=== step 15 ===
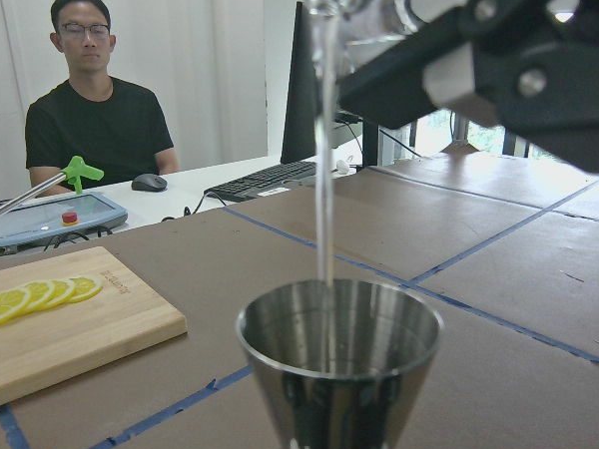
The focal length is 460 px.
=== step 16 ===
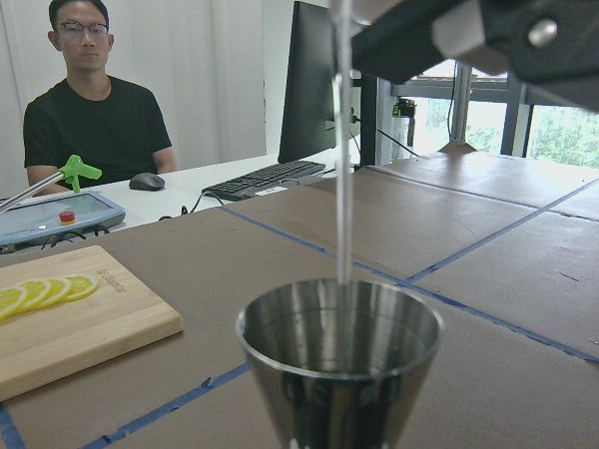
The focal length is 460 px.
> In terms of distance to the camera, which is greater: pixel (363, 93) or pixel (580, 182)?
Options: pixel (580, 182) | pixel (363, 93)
pixel (363, 93)
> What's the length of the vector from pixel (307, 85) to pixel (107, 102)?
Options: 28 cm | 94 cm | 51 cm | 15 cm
94 cm
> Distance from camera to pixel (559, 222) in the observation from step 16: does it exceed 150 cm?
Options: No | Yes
No
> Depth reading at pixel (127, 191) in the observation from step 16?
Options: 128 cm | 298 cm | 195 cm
128 cm
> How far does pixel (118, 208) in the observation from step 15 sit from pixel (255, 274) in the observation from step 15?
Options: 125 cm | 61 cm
61 cm
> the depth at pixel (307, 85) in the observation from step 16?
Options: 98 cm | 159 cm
98 cm
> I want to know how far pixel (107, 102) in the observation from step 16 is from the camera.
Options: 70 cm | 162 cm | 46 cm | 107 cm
162 cm
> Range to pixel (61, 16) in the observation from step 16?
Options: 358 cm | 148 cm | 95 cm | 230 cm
148 cm
